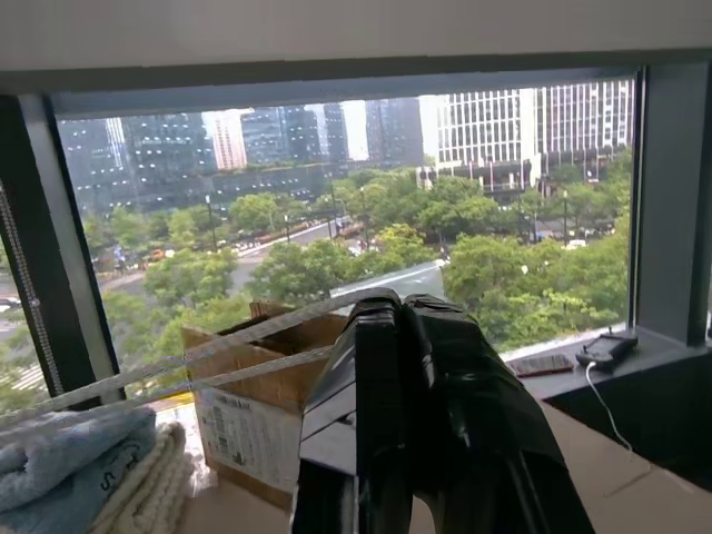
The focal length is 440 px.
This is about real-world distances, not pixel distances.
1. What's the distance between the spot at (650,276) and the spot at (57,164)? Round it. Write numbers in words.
one hundred seven centimetres
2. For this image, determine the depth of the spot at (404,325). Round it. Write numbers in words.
eight centimetres
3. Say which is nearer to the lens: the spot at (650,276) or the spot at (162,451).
the spot at (162,451)
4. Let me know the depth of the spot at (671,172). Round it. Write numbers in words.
eighty-six centimetres
